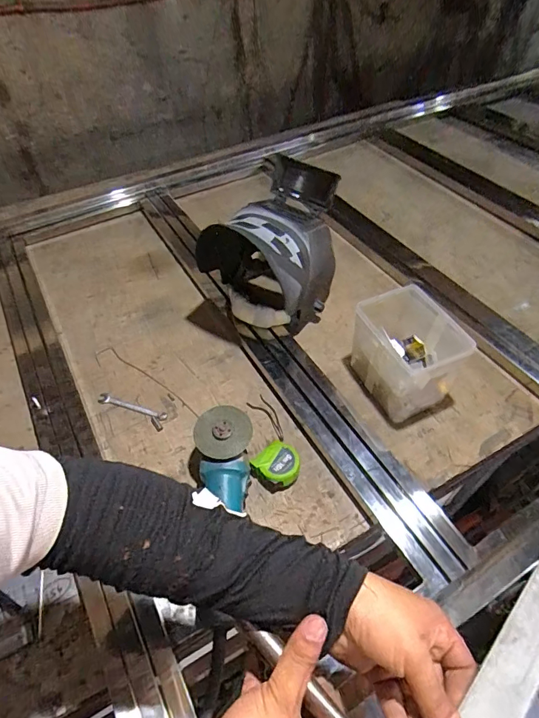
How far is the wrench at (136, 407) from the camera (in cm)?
77.0
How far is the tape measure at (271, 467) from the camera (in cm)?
68.1
